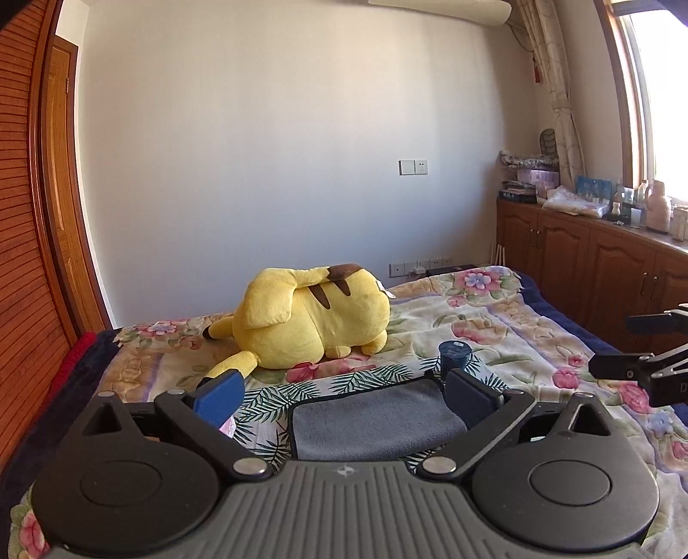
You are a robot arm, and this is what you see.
Looking at the folded grey towel near (373,419) and the yellow plush toy near (310,320), what sits nearer the lens is the folded grey towel.
The folded grey towel near (373,419) and the yellow plush toy near (310,320) are 0.29 m apart.
Pixel (387,225) lies at roughly 1.77 m from the camera.
The scene depth at pixel (248,208) is 1.59 m.
Measured from the camera, pixel (434,247) is 1.88 m away.
The camera's distance to pixel (218,310) comes out to 1.76 m.
